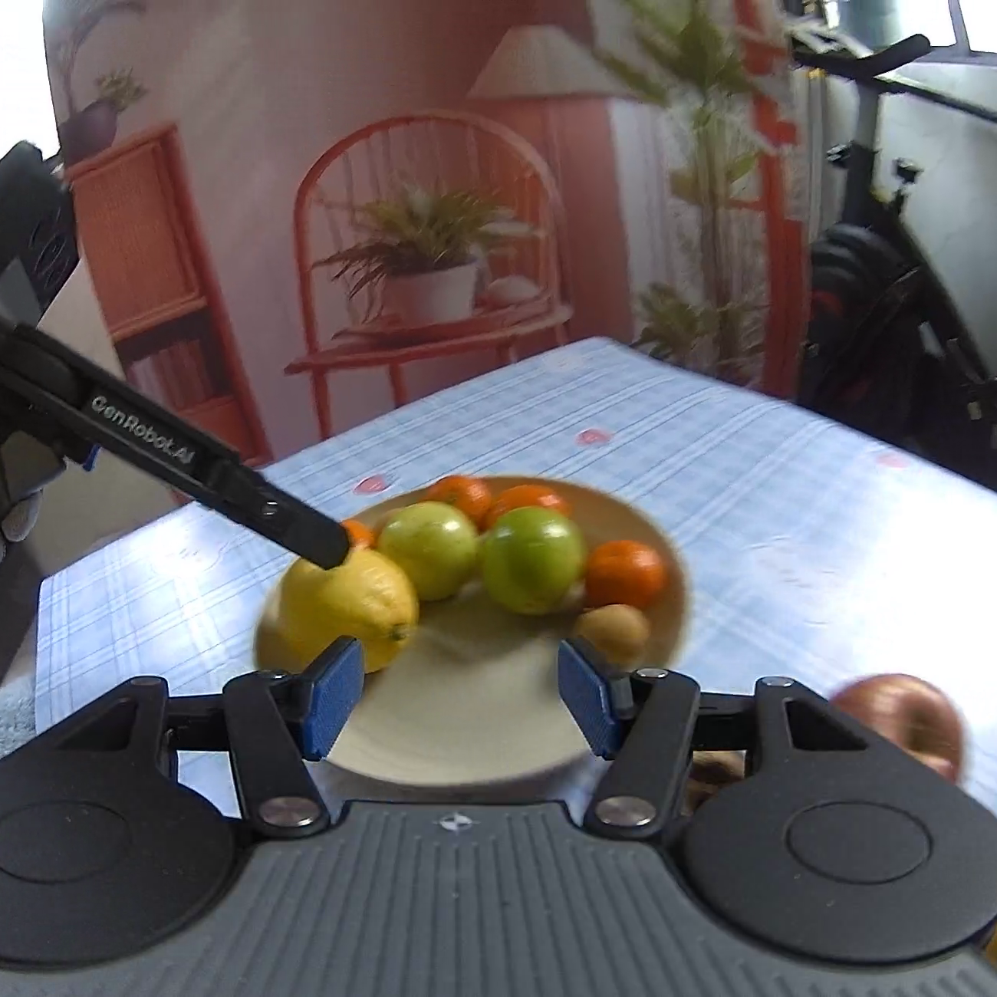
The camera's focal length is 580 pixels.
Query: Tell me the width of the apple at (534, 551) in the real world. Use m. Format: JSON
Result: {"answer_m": 0.042}
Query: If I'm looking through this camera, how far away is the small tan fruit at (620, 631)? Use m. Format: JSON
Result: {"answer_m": 0.207}
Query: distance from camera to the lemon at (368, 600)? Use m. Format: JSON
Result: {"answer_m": 0.212}
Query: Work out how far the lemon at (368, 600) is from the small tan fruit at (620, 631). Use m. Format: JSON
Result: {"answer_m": 0.095}
